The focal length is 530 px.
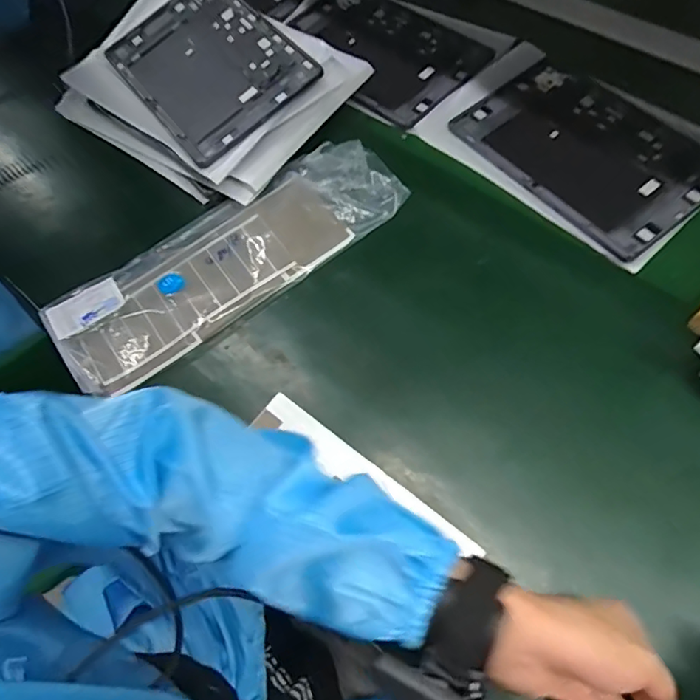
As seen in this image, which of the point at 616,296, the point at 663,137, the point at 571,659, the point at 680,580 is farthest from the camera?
the point at 663,137

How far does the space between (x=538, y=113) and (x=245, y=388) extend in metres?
0.443

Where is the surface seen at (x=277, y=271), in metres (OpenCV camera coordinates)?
(-0.073, -0.079, 0.536)

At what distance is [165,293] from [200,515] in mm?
281

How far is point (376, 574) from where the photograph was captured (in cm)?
29.4

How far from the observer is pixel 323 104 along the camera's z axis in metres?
0.586

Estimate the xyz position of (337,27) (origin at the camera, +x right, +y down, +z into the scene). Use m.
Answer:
(-0.016, -0.422, 0.698)

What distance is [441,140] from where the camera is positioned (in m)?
0.599

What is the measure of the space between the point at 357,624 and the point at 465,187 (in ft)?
1.380

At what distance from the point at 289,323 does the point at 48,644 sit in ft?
1.031

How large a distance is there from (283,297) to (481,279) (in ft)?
0.636

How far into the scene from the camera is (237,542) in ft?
1.019

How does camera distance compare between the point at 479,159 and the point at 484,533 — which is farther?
the point at 479,159

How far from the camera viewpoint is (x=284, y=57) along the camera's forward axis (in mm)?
584

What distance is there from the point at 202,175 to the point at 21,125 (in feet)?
1.132

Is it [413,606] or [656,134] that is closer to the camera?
[413,606]

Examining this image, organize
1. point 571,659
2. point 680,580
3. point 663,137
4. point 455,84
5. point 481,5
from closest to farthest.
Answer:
point 571,659 < point 680,580 < point 663,137 < point 455,84 < point 481,5

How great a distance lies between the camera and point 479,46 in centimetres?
65.6

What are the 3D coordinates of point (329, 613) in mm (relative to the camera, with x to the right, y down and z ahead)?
(-12, 154, 311)

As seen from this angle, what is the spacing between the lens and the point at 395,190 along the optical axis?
550 mm

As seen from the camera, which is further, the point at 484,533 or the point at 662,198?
the point at 662,198

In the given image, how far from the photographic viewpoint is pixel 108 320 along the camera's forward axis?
0.515 meters

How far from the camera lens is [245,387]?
0.496 metres
